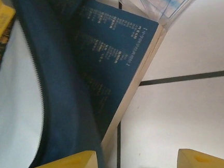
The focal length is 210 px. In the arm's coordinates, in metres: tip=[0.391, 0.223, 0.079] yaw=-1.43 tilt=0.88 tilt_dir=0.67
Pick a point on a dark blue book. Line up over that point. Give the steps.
Dark blue book: at (112, 61)
Going straight down, the gripper lands at: (183, 153)
Error right in the picture ≈ -0.051 m
Error up in the picture ≈ 0.075 m
Picture right, in the arm's axes = (cos(yaw), sin(yaw)) = (cos(-1.43), sin(-1.43)) = (0.140, -0.990)
Picture up, in the arm's axes = (-sin(yaw), cos(yaw)) = (0.990, 0.140)
Move = error right * picture right + error up * picture up = -0.051 * (0.140, -0.990) + 0.075 * (0.990, 0.140) = (0.067, 0.061) m
Target = tip + move = (0.391, 0.223) + (0.067, 0.061) = (0.458, 0.284) m
Distance to move = sqrt(0.067^2 + 0.061^2) = 0.091 m
Already lined up (within 0.02 m)? 0.091 >= 0.02, so no
